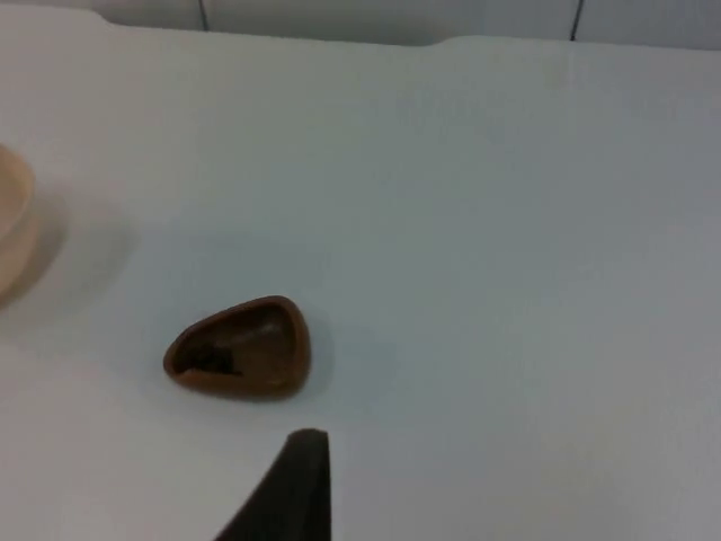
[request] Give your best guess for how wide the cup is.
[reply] about 9.4 centimetres
